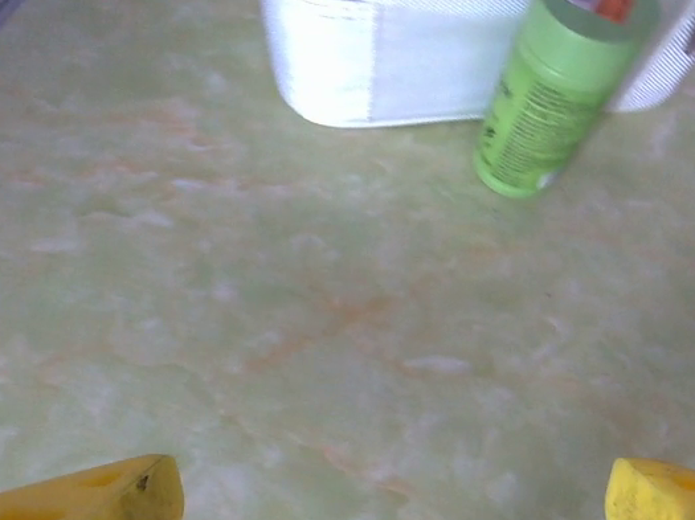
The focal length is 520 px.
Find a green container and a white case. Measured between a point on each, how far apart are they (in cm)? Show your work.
Green container: pixel (589, 24), depth ≈ 19.5 cm
White case: pixel (371, 46), depth ≈ 24.3 cm
Gap in the image plane ≈ 8.5 cm
Depth gap = 24.3 - 19.5 = 4.8 cm
Straight-line distance = sqrt(gap in the image plane^2 + depth gap^2) = sqrt(8.5^2 + 4.8^2) = 9.8 cm
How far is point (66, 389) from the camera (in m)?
0.230
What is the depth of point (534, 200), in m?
0.289
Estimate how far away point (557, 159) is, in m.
0.258
